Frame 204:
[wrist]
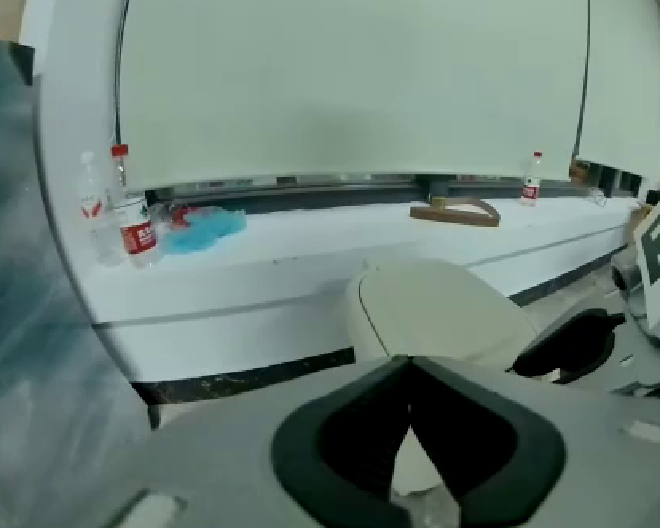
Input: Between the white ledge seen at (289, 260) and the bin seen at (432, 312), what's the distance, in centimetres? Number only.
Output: 28.5
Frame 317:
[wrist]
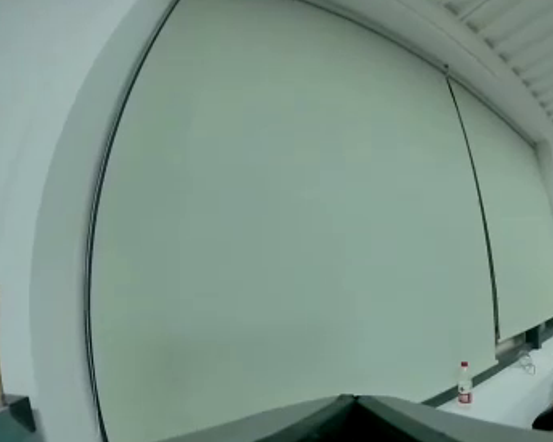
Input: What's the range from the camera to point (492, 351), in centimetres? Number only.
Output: 79.3
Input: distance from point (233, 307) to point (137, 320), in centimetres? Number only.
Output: 25.9
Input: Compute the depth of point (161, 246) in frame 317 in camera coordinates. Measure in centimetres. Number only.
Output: 67.7
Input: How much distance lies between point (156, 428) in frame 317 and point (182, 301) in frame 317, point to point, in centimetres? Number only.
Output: 34.8
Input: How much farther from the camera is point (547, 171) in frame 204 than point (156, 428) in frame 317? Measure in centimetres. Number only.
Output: 20.9
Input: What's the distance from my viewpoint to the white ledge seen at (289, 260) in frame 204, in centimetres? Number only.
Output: 46.8
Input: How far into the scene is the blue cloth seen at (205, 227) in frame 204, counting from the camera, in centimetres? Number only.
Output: 55.7
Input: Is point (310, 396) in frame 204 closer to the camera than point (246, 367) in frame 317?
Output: yep
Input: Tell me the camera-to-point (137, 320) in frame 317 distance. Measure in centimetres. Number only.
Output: 59.4
